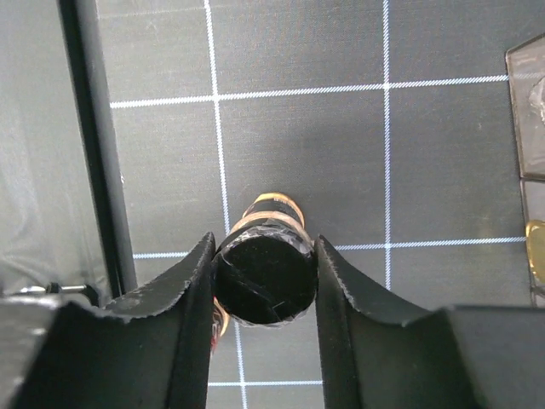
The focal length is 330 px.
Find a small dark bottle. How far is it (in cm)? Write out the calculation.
Pixel: (267, 274)
Edge pixels: (214, 260), (314, 258)
Apparent size = sqrt((314 - 214)^2 + (260 - 258)^2) = 100 px
Physical size ≈ 3.6 cm
Depth = focal length * physical size / apparent size = 330 * 3.6 / 100 = 11.9 cm
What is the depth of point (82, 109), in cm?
22.2
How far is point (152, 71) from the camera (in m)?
0.214
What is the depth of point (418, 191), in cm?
21.9
